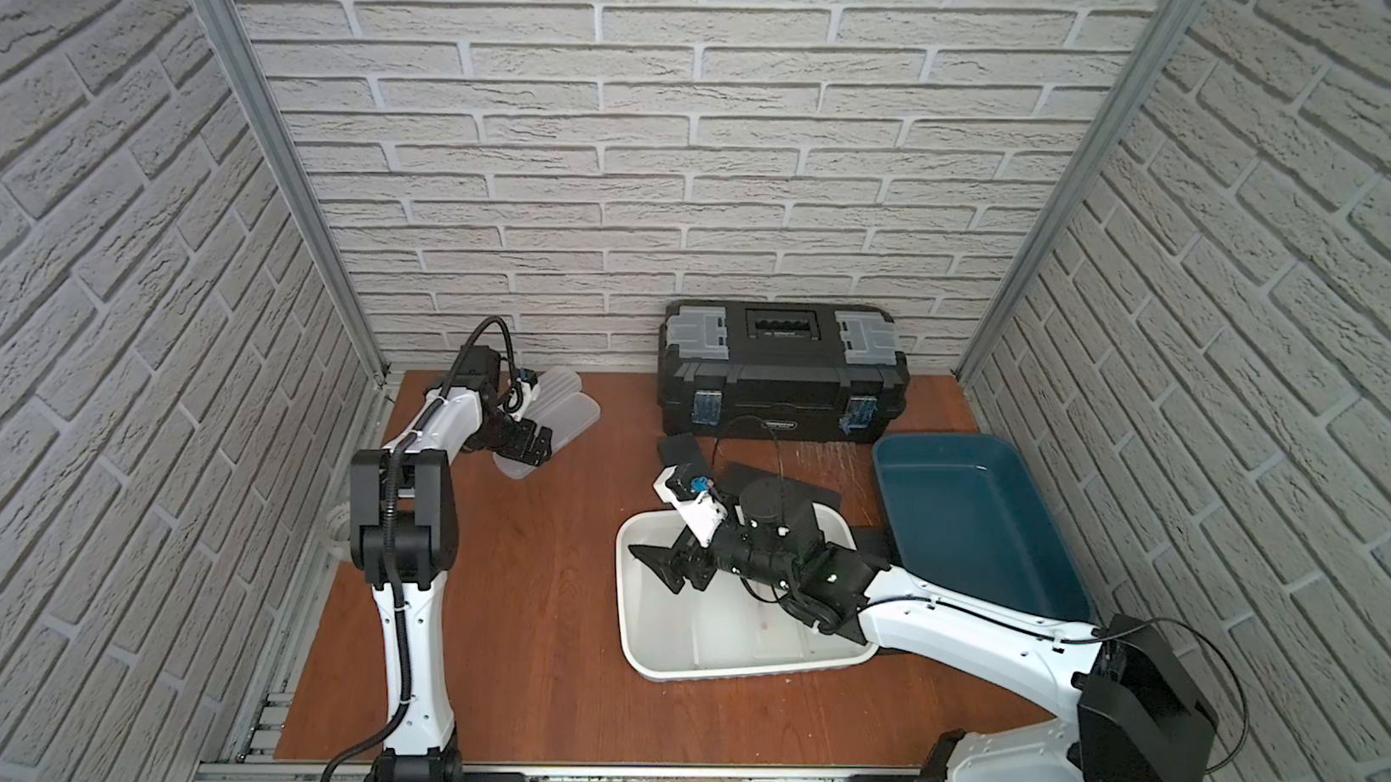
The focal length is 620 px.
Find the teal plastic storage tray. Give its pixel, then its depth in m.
(977, 522), 1.050 m
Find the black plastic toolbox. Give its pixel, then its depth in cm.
(743, 369), 99.6 cm
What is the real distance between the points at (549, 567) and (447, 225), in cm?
59.0
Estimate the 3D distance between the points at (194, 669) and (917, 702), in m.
0.939
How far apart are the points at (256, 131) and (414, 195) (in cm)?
21.9
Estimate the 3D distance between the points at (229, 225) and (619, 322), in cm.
63.0
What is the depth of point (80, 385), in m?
0.596
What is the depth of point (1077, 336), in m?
0.962
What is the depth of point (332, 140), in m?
0.917
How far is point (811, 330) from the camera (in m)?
1.050
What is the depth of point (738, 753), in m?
0.804
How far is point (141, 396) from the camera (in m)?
0.676
